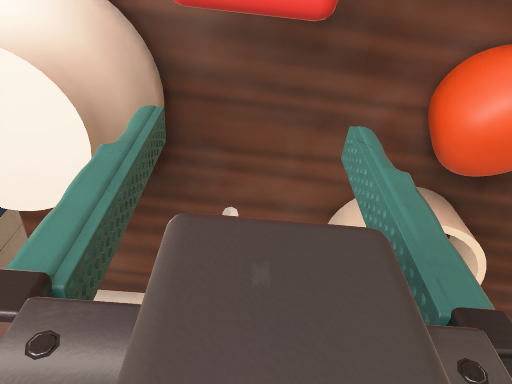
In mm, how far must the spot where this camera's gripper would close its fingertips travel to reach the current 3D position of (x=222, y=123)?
106

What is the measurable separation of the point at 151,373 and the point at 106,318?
3.3 centimetres

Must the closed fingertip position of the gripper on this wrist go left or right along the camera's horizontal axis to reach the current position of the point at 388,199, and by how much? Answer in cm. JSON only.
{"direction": "right", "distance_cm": 4.2}

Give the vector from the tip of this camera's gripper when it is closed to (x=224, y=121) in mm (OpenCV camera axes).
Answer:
(-23, -24, 100)

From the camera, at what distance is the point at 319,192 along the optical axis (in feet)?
0.988

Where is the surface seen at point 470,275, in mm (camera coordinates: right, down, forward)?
(54, 21, 92)

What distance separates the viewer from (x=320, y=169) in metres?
0.289

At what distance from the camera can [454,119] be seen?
23.3 cm

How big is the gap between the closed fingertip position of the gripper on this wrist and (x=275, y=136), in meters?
0.108

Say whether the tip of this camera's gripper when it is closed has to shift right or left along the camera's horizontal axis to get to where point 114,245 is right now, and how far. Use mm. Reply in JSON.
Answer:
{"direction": "left", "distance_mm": 42}

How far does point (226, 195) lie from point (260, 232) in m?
0.256

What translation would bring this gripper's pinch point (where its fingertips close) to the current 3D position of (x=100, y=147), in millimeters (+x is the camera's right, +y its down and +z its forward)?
(-53, 11, -42)

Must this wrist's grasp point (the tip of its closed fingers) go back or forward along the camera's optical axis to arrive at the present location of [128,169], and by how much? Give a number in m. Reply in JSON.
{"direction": "back", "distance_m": 0.050}

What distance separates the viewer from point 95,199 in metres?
0.101

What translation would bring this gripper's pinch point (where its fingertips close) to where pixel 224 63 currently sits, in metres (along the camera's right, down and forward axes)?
(-0.021, -0.058, 0.076)

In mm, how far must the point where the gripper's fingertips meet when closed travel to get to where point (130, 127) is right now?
55

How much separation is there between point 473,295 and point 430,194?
0.738 ft

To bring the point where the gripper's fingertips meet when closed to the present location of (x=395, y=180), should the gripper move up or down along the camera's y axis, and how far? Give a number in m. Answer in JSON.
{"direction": "down", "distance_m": 0.022}

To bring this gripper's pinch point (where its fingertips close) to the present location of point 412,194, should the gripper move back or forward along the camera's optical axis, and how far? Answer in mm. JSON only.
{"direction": "back", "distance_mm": 46}

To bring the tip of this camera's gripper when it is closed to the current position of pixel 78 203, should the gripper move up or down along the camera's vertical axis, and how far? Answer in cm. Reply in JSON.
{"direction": "down", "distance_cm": 2.9}
